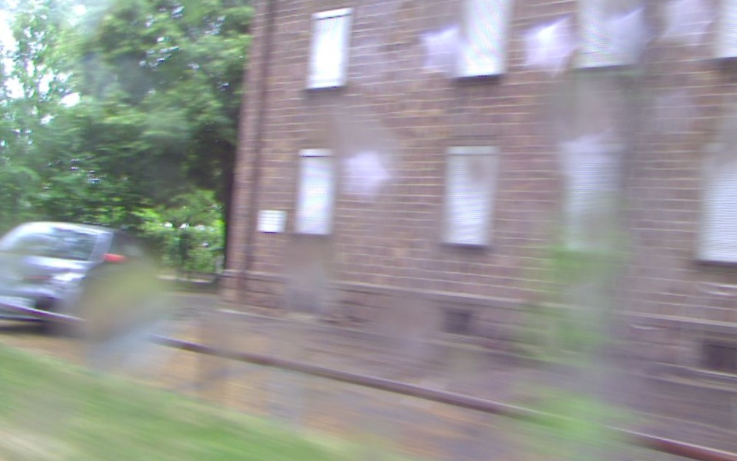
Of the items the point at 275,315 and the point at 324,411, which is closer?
the point at 324,411

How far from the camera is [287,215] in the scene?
19.0m

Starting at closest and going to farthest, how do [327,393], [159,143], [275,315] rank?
[327,393], [275,315], [159,143]

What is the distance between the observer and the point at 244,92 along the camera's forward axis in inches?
975

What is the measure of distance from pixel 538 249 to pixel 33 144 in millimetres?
16292

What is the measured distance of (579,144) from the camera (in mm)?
13904

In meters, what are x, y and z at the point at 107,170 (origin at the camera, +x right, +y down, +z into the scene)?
(-7.53, -1.63, 24.91)

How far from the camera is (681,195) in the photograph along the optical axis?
12.5m

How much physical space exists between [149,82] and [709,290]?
1940cm

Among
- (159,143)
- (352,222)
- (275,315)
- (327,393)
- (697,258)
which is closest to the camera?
(327,393)

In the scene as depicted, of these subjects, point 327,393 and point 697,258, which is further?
point 697,258

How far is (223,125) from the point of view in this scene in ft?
80.8

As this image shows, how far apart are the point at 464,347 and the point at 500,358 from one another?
3.97ft

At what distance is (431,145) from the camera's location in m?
16.3

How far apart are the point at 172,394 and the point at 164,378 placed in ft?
3.81

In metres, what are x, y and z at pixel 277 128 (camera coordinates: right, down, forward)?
(-2.09, -2.34, 19.58)

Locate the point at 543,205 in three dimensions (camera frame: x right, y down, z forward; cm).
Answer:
(329, -48, 1434)

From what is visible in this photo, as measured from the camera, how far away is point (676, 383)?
1187 centimetres

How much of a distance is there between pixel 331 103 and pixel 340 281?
398cm

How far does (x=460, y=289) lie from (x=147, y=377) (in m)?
7.79

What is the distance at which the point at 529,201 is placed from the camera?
14595 mm

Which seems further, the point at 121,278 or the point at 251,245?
the point at 251,245

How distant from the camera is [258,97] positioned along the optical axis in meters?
20.1
